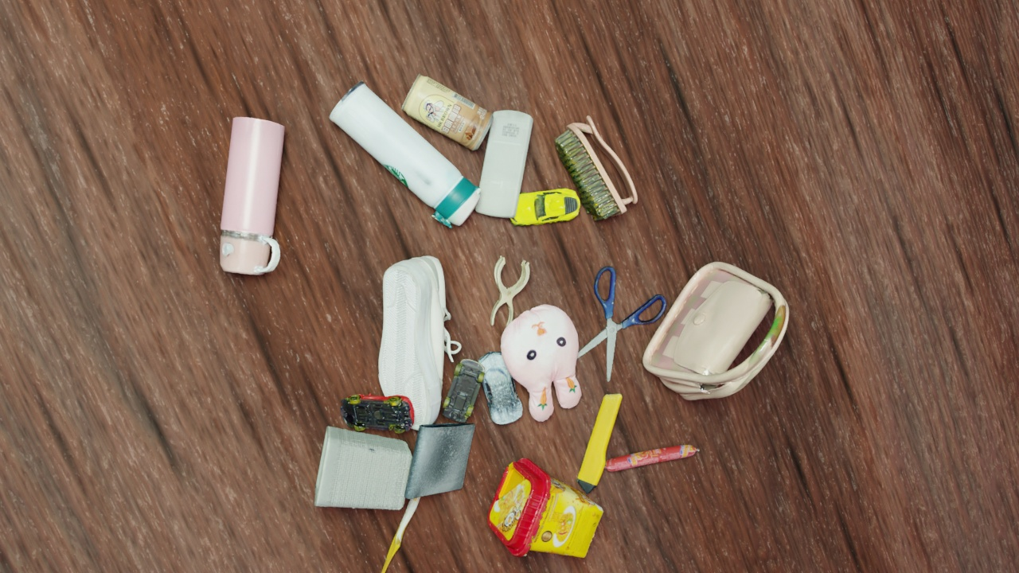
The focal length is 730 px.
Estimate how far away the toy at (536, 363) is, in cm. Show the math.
Edge pixels: (524, 311), (571, 408)
Actual span: about 15.3 cm
Span in pixels = sqrt((571 - 524)^2 + (408 - 311)^2) = 108 px
Distance from the camera = focal length * actual span / span in pixels = 730 * 15.3 / 108 = 103.4 cm
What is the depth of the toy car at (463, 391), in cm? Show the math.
Edge pixels: (474, 360), (454, 421)
Actual span: about 8.9 cm
Span in pixels = sqrt((474 - 454)^2 + (421 - 360)^2) = 64 px
Distance from the camera = focal length * actual span / span in pixels = 730 * 8.9 / 64 = 101.5 cm
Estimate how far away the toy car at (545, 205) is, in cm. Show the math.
Edge pixels: (511, 218), (579, 209)
Actual span: about 9.9 cm
Span in pixels = sqrt((579 - 511)^2 + (218 - 209)^2) = 69 px
Distance from the camera = focal length * actual span / span in pixels = 730 * 9.9 / 69 = 104.7 cm
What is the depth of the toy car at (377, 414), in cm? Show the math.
Edge pixels: (341, 413), (413, 415)
Actual span: about 9.9 cm
Span in pixels = sqrt((413 - 341)^2 + (415 - 413)^2) = 72 px
Distance from the camera = focal length * actual span / span in pixels = 730 * 9.9 / 72 = 100.4 cm
